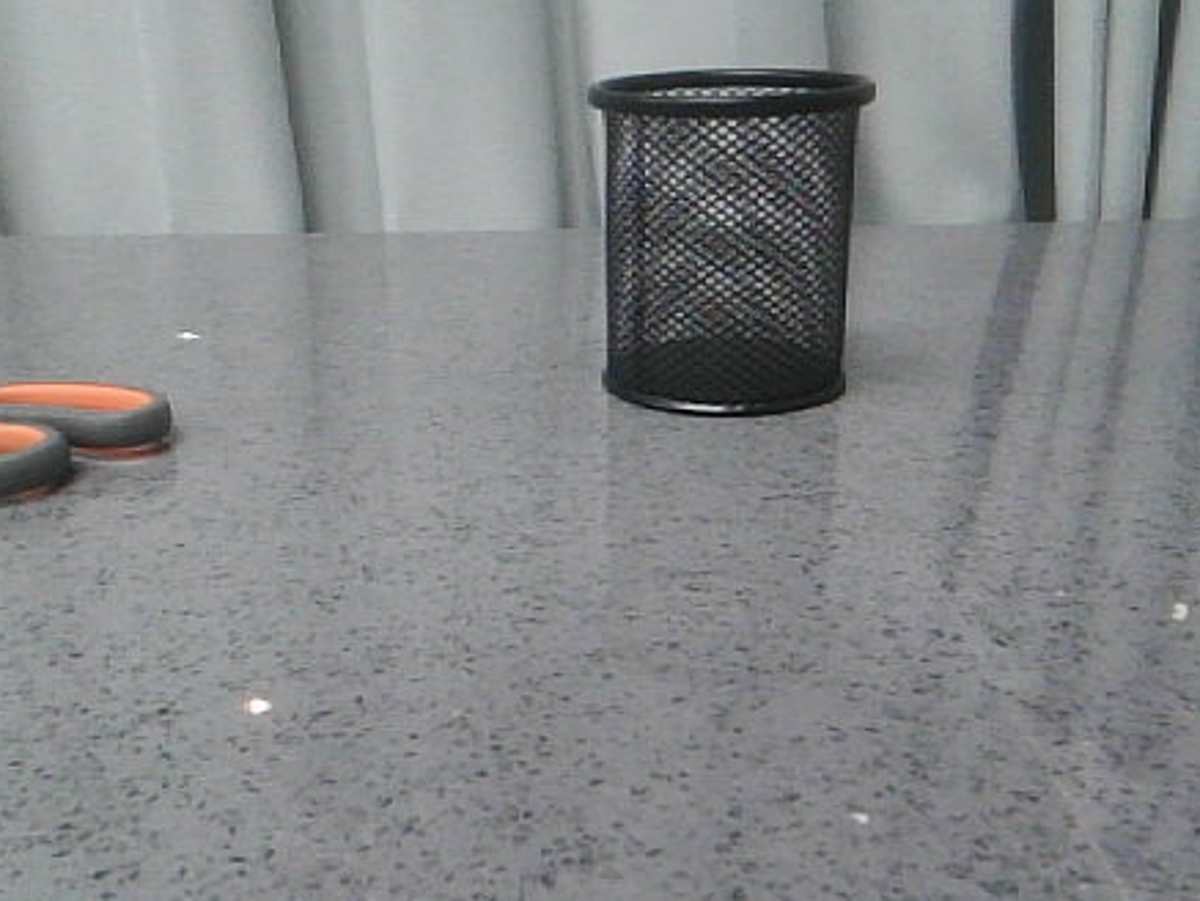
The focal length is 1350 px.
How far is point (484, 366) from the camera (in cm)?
73.4
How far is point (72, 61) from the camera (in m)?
0.713
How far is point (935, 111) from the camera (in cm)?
72.2
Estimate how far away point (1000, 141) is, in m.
0.723
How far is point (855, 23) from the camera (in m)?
0.721
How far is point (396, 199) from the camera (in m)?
0.704
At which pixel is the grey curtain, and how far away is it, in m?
(42, 67), 0.715 m
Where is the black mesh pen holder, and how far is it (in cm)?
(731, 245), 40.4 cm
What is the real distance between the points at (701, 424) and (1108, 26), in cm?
41.6
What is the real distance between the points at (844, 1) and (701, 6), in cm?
10.3
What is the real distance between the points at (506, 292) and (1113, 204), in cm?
32.6
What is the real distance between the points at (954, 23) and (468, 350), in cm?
30.5
